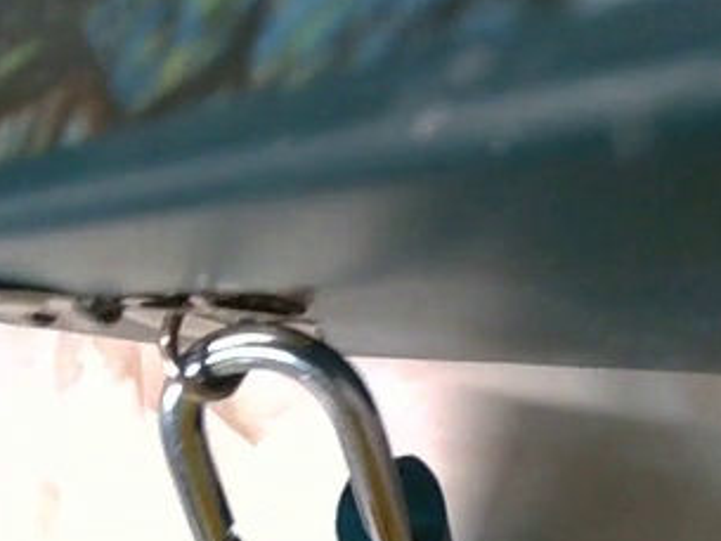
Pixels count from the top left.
The distance from the camera to the point at <320, 457> is 5.4 inches.
The point at <60, 438> lies at roughly 7.7 inches from the camera.
Looking through the camera, the point at <53, 339> is about 8.1 inches away.
The distance separating the point at <112, 497> and the point at <679, 457> is roughly 4.6 inches.
